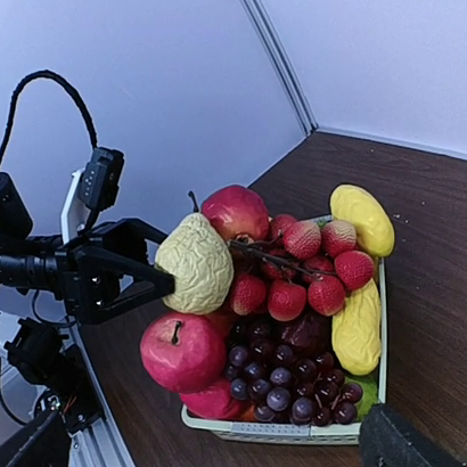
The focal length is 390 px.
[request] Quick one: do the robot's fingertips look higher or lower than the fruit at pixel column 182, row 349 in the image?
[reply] lower
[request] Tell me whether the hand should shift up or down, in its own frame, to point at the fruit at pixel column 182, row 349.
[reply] down
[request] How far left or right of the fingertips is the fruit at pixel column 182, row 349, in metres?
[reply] 0.025 metres to the left
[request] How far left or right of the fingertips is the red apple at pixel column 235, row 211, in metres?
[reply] 0.021 metres to the right
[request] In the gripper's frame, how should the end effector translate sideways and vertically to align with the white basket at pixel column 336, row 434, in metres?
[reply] 0.106 metres to the right and 0.189 metres down
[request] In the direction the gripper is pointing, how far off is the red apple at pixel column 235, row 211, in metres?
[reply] 0.273 metres
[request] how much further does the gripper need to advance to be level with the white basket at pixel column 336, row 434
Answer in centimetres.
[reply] 12.8 centimetres
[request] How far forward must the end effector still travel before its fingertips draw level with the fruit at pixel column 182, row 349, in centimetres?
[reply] 18.4 centimetres
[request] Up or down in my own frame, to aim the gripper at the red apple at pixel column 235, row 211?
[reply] down
